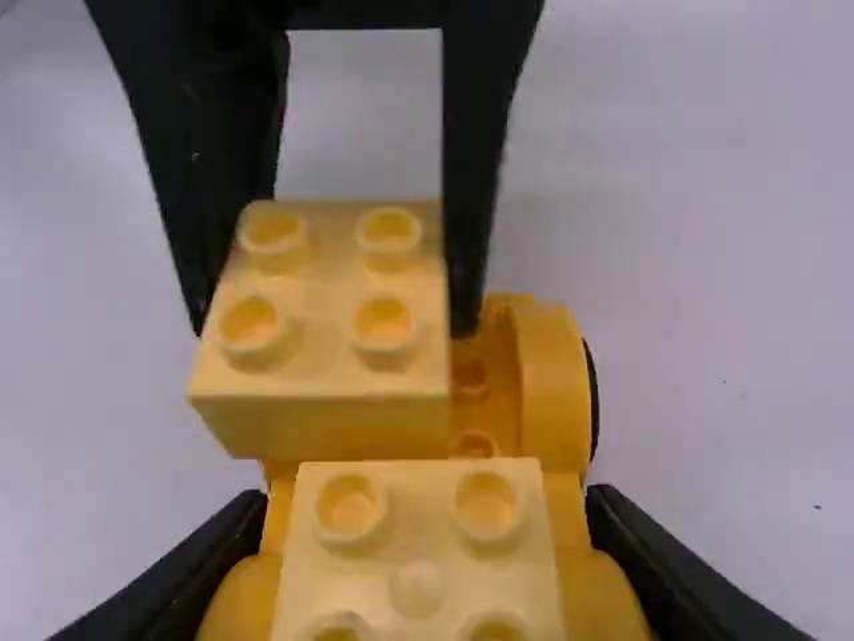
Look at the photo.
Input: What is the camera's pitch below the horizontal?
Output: 51°
